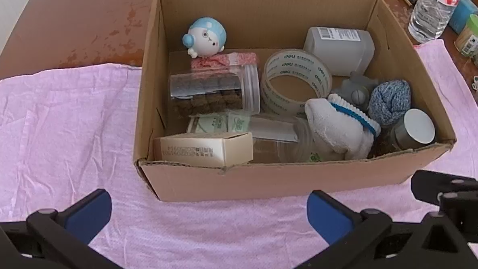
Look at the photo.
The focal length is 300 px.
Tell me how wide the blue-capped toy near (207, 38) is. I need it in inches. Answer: Something like 2 inches.
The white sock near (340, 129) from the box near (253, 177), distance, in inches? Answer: About 4 inches, straight-line.
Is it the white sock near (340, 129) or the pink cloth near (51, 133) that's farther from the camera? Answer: The pink cloth is farther.
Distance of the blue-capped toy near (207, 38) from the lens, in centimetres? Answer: Estimated at 34 centimetres.
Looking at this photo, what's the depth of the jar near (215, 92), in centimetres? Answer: That's 30 centimetres.
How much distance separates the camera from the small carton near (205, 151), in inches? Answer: The depth is 9 inches.
